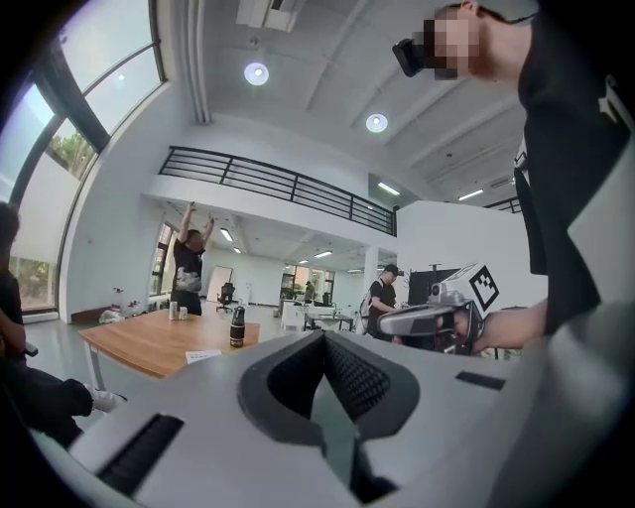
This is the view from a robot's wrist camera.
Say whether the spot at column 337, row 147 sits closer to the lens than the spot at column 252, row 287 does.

Yes

